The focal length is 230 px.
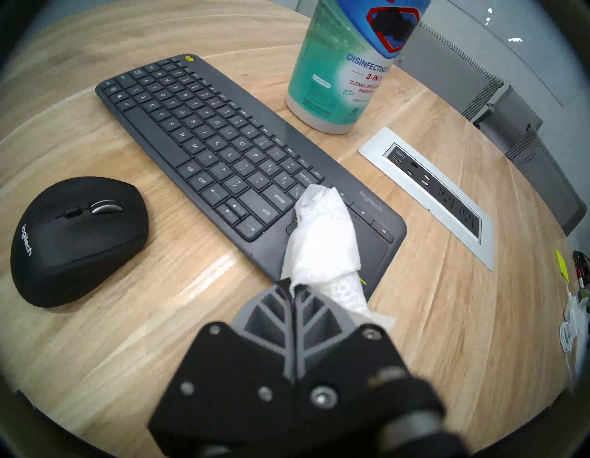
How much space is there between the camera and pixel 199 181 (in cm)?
17.3

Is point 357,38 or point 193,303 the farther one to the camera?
point 357,38

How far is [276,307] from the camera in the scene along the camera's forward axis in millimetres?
93

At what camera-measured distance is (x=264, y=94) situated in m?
0.296

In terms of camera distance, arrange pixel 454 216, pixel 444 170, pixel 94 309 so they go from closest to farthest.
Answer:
pixel 94 309 → pixel 454 216 → pixel 444 170

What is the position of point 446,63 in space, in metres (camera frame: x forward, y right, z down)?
(0.690, 0.574, -0.589)

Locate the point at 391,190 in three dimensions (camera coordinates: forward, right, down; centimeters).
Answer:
(27.3, 12.4, -4.1)

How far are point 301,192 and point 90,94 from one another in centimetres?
26.8

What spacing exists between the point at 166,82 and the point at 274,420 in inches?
11.59

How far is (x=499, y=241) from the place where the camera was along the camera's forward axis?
12.18 inches

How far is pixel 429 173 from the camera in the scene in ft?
1.079

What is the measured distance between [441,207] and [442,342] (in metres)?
0.183

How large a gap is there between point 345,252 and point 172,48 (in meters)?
0.399

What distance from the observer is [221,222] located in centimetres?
16.4

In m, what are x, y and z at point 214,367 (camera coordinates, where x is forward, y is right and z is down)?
(0.055, -0.020, 0.038)

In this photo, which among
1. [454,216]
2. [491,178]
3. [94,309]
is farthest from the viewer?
[491,178]

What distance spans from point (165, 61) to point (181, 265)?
0.256 metres

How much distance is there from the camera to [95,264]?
11.2cm

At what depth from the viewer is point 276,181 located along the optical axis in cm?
19.4

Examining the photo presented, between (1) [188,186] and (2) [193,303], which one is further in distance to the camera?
(1) [188,186]

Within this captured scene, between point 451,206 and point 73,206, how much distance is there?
409 millimetres

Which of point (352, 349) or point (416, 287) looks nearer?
point (352, 349)

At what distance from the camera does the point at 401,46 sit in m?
0.208
